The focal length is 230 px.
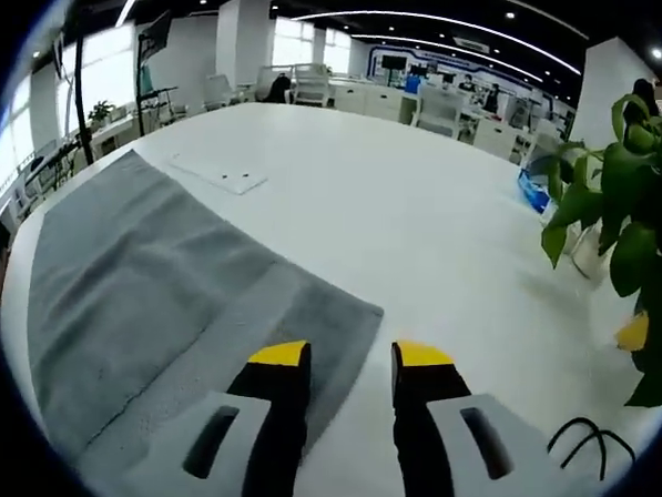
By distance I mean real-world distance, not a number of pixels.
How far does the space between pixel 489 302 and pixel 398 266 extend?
0.09m

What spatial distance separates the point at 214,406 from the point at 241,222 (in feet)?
0.67

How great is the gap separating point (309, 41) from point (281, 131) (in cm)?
606.6

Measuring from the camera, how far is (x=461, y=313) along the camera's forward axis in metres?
0.16

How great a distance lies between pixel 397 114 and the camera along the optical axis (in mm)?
2077

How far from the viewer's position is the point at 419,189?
31.0 cm

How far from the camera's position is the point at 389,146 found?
44.7cm

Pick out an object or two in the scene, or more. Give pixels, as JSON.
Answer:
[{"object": "towel", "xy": [143, 302]}, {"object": "green plant", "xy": [625, 213]}]

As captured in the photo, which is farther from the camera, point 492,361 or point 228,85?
point 228,85

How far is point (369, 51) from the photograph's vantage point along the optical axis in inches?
192.81

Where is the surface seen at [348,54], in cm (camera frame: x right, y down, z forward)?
(42.1, -546.4, 494.3)

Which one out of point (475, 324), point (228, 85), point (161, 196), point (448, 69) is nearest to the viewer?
point (475, 324)

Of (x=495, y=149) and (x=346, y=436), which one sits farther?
(x=495, y=149)

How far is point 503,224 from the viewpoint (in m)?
0.26

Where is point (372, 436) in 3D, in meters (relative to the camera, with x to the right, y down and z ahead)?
(0.021, 0.106, 0.098)

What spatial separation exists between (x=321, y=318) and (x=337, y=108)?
278.9cm

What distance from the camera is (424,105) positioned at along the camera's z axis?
1859 millimetres

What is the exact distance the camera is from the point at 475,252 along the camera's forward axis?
8.45 inches
